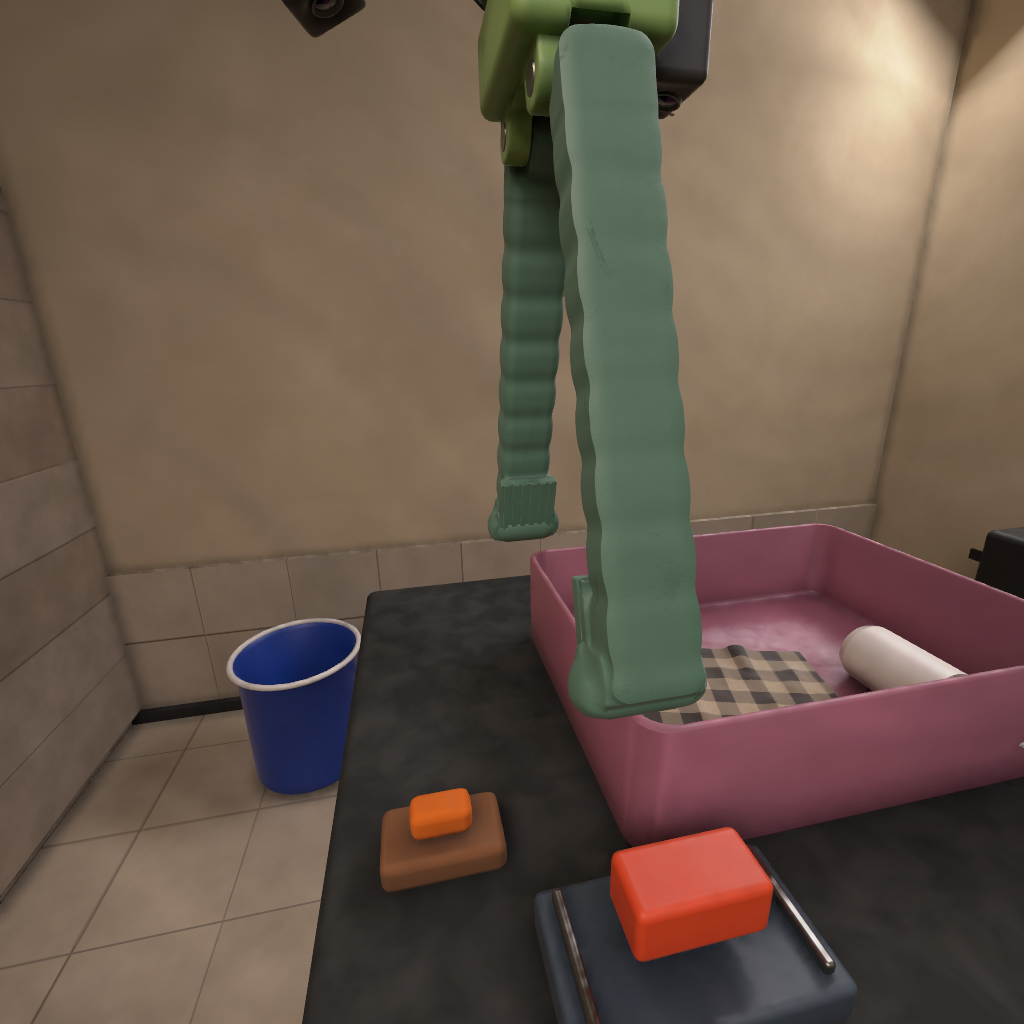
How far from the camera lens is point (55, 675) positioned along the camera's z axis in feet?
4.493

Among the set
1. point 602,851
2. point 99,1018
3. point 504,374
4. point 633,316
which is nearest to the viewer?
point 633,316

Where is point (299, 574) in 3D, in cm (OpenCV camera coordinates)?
(-73.8, 21.7, 174.7)

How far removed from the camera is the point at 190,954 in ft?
3.507

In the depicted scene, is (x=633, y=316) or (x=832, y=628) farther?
(x=832, y=628)

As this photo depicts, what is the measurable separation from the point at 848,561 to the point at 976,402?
1.556m

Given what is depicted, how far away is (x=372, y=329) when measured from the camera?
1595 millimetres

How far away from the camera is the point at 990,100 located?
1.647m

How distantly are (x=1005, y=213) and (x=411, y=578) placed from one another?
2.319 m

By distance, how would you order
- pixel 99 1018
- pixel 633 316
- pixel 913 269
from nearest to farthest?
pixel 633 316 < pixel 99 1018 < pixel 913 269

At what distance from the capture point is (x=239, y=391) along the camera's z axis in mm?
1569

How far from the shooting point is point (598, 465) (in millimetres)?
140

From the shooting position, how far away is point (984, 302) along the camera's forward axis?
1711 millimetres

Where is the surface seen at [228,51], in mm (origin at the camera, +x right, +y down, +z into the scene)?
(-751, -1220, 1333)

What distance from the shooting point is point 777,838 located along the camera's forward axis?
429 millimetres

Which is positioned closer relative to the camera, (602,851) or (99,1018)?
(602,851)

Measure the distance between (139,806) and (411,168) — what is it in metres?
2.007

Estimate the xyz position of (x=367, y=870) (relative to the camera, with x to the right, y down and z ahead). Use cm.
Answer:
(-11.8, 29.3, 41.1)

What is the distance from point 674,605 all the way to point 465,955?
35.9cm

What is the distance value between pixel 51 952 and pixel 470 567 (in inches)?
53.75

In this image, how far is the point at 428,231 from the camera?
1.548 metres

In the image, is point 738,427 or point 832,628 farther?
point 738,427

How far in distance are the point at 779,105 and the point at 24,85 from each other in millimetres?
2158
